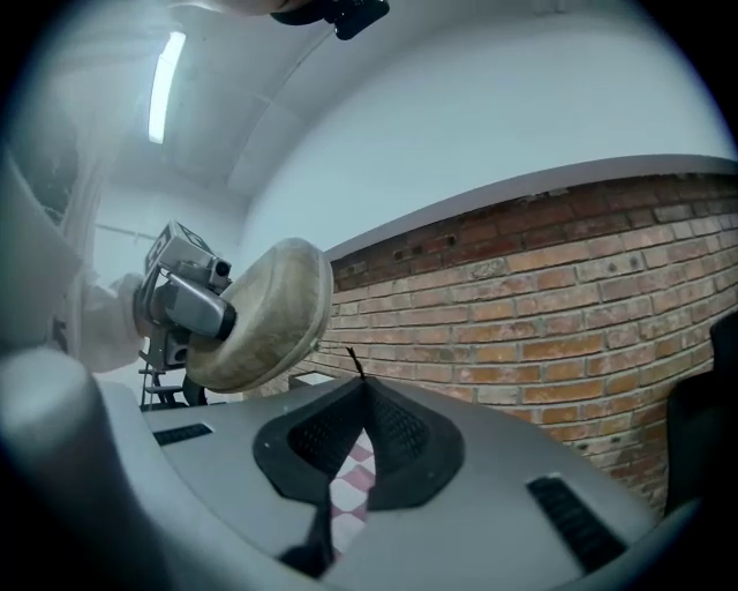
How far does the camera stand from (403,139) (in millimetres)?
515

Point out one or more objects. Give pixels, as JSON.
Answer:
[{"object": "brick wall", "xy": [554, 311]}]

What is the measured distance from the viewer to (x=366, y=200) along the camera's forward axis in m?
0.580

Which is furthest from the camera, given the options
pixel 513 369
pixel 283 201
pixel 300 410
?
pixel 283 201

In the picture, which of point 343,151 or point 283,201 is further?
point 283,201

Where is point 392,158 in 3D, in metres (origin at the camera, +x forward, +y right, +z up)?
(0.532, 0.079, 0.481)

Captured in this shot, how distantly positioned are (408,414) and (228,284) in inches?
9.23

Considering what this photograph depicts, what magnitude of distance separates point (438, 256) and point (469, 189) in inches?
8.81

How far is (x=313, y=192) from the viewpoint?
84.9 cm

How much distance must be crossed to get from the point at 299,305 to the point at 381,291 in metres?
0.587

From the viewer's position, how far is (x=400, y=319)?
1.930 feet

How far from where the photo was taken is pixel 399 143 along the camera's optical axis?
0.523m

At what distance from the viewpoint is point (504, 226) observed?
0.414 m

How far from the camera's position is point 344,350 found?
73.2 centimetres

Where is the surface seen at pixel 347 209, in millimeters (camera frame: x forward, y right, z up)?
(636, -89, 325)

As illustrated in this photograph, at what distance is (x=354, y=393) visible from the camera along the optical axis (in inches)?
3.75

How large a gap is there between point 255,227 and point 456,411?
2034mm

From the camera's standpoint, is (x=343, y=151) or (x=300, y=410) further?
(x=343, y=151)
